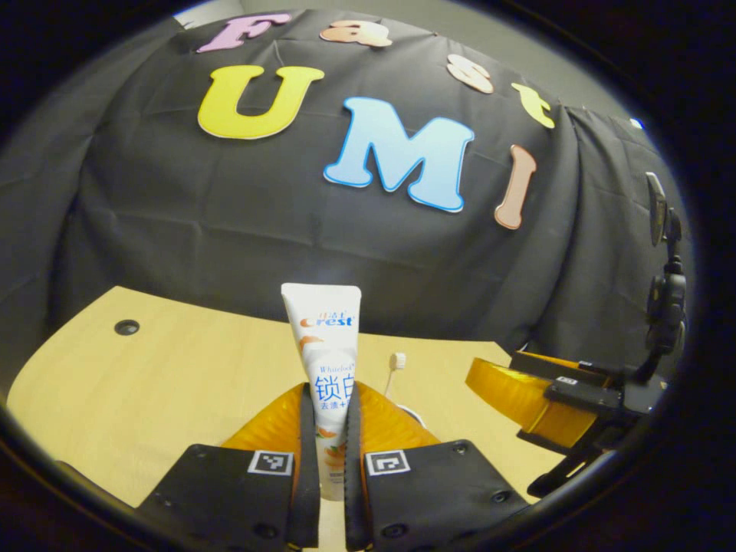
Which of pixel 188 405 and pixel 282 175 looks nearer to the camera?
pixel 188 405

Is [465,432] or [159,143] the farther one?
[159,143]

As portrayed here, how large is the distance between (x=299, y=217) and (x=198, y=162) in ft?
1.220

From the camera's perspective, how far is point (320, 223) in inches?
26.21

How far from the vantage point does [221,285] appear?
2.174 ft

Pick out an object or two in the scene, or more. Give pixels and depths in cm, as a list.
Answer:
- wooden desktop (169, 376): 28.5 cm
- white toothpaste tube (327, 346): 11.1 cm

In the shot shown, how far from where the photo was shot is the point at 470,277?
2.627 feet

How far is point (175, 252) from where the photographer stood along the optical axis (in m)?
0.593

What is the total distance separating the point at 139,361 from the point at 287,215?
1.819 feet

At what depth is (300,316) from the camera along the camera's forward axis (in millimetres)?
113

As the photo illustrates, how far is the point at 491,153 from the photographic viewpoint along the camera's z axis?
25.95 inches

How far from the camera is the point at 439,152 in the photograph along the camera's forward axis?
0.643 meters

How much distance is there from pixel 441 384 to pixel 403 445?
0.512m

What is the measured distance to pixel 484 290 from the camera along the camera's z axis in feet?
2.717

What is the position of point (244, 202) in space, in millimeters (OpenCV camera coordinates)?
(-335, -240, 595)

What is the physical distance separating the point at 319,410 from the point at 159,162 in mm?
863

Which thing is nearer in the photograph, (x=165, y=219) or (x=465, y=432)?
(x=465, y=432)

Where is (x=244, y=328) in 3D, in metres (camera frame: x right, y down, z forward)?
(-0.284, 0.140, 0.508)
